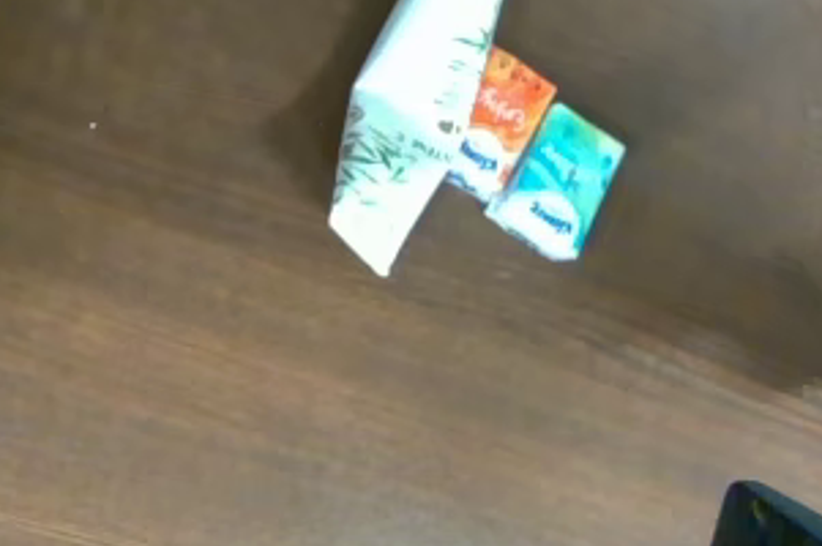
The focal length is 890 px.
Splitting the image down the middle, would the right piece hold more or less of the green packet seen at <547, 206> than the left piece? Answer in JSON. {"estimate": "more"}
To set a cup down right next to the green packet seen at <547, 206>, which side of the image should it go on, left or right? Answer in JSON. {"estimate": "right"}
